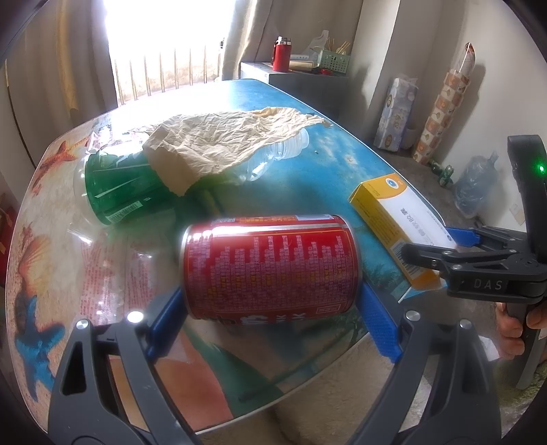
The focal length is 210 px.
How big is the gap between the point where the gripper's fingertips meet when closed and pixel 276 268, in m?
0.038

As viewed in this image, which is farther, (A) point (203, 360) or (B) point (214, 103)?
(B) point (214, 103)

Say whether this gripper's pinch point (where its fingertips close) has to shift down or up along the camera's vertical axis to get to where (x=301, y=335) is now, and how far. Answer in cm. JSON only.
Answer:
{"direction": "down", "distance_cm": 4.8}

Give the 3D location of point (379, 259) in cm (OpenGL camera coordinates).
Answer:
(9.9, -3.9, -17.8)

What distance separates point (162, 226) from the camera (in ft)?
0.536

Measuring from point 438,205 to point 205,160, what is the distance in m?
1.337

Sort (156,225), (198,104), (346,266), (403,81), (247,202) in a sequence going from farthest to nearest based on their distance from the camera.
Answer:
(403,81)
(198,104)
(247,202)
(156,225)
(346,266)

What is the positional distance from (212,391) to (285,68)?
43.46 inches

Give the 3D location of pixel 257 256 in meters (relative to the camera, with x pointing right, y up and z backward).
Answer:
(-0.008, -0.018, -0.095)

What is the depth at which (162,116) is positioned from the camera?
0.305 m

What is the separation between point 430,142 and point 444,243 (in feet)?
4.741

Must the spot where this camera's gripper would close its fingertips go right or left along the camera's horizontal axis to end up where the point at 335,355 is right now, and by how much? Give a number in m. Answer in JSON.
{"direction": "right", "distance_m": 0.044}

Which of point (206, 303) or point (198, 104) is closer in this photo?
point (206, 303)

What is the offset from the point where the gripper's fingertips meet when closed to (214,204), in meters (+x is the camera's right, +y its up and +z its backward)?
(-0.057, 0.047, -0.064)

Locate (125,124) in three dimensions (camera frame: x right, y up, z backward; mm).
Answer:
(-274, 172, -288)

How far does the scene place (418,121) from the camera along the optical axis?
118.5cm

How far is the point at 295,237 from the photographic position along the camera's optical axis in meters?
0.101

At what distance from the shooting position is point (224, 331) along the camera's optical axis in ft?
0.416

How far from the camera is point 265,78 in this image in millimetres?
819

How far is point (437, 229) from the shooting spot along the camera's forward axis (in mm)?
162

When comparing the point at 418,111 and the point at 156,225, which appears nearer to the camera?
the point at 156,225

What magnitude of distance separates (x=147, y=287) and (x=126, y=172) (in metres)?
0.091

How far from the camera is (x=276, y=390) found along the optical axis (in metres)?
0.104

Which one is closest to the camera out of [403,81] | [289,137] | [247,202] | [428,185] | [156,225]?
[289,137]

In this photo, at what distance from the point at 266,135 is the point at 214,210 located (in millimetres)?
88

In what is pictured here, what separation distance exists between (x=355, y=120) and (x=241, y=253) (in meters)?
1.424

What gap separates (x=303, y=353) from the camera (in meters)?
0.123
